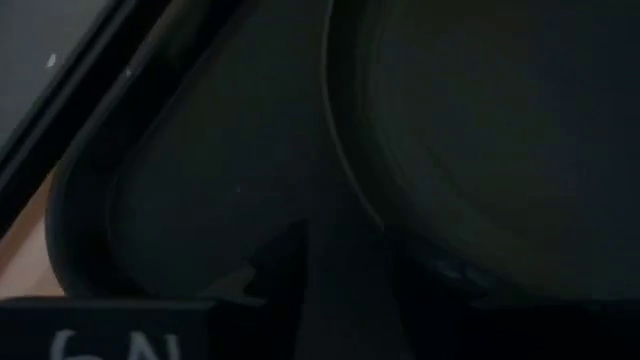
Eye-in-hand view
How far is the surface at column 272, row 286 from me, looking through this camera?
The surface at column 272, row 286 has a depth from the camera of 0.064 metres.
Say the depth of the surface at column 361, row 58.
As far as I can tell, the surface at column 361, row 58 is 0.149 metres from the camera.
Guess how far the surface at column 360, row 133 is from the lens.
Along the camera's viewing axis, the surface at column 360, row 133 is 0.147 metres out.
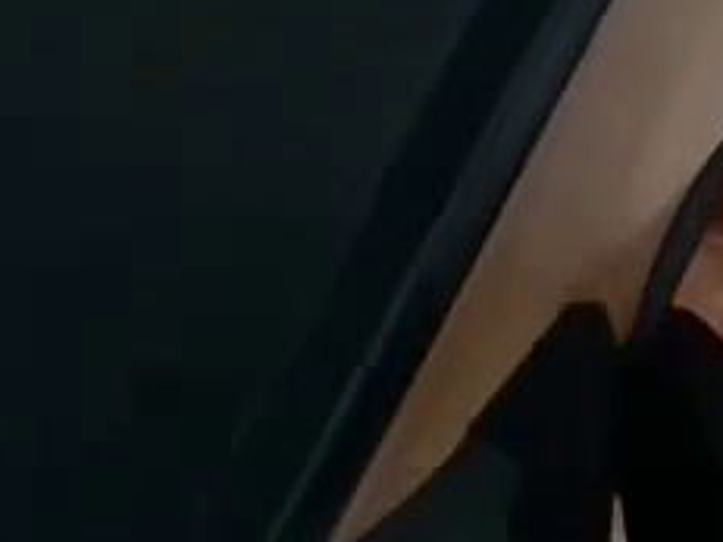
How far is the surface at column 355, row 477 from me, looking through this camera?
The surface at column 355, row 477 has a depth from the camera of 0.192 metres.
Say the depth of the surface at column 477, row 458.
As far as I can tell, the surface at column 477, row 458 is 0.071 metres from the camera.
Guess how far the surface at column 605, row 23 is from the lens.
Along the camera's viewing axis, the surface at column 605, row 23 is 0.202 metres out.
